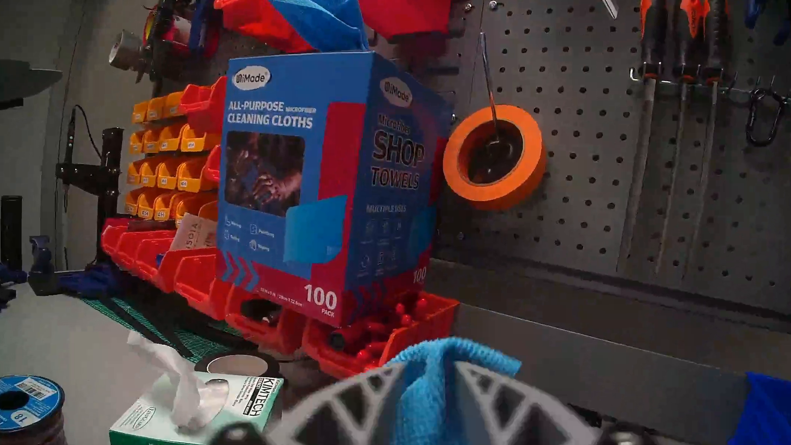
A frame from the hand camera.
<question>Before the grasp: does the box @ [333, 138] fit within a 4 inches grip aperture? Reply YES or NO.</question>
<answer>NO</answer>
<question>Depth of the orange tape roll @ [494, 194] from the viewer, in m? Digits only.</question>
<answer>0.39</answer>
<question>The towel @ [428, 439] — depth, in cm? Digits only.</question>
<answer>12</answer>
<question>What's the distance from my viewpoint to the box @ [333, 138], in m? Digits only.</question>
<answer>0.30</answer>
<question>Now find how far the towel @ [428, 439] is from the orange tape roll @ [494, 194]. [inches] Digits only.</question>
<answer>12</answer>
